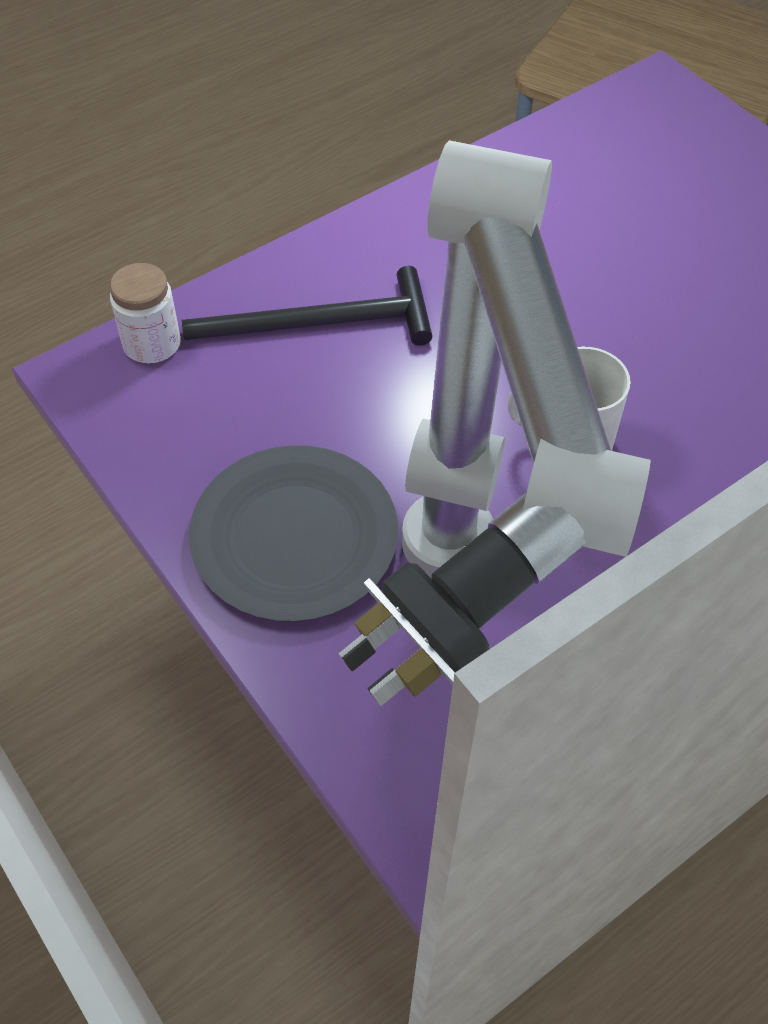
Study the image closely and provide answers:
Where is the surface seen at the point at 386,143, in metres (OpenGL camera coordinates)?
(0.006, 0.841, -2.680)

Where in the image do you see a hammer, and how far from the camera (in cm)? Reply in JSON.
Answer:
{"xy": [325, 314], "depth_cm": 142.8}

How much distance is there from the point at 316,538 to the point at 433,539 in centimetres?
13.4

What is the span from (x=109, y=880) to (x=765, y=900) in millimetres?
974

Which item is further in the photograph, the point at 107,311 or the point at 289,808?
the point at 107,311

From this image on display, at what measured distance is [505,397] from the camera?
1.386 metres

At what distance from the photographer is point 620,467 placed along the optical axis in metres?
0.848

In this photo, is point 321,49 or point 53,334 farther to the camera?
point 321,49

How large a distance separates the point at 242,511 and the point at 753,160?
890 millimetres

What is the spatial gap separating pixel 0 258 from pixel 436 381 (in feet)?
5.571

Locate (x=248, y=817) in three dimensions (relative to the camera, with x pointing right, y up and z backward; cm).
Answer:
(-20.8, -46.9, -180.3)

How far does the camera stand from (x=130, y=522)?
1.284 metres

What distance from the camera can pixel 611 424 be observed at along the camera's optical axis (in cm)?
126.4

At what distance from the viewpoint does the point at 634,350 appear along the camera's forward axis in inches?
56.26

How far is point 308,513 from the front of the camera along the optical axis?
128.8 centimetres

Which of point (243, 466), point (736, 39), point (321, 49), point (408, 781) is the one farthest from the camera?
point (321, 49)

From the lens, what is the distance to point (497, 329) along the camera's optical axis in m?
0.892

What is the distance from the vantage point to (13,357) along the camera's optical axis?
2.314m
